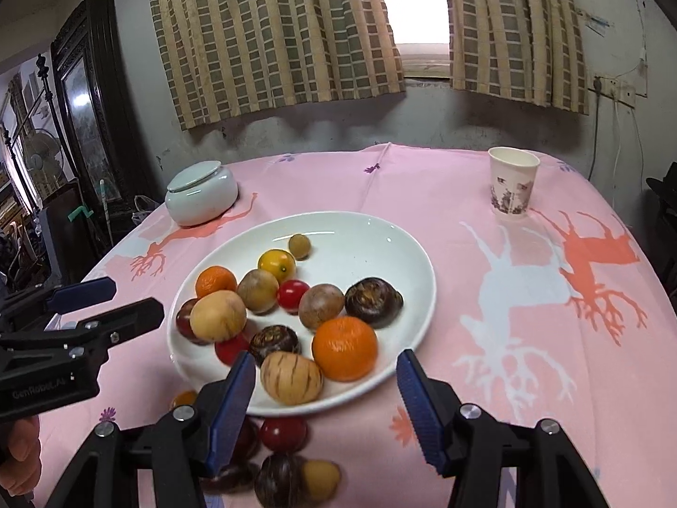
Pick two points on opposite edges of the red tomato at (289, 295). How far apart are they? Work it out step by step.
Actual span ≈ 2.9 cm
Edges: (283, 308), (298, 280)
Span in the image = √((298 − 283)² + (308 − 280)²) = 32 px
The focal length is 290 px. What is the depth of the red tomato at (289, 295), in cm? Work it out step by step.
Depth = focal length × actual span ÷ span in the image = 290 × 2.9 ÷ 32 = 26.3 cm
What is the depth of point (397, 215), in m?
0.363
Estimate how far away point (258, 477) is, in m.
0.136
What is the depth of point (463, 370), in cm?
20.0
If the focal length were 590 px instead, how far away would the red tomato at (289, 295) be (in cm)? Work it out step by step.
Depth = focal length × actual span ÷ span in the image = 590 × 2.9 ÷ 32 = 53.5 cm
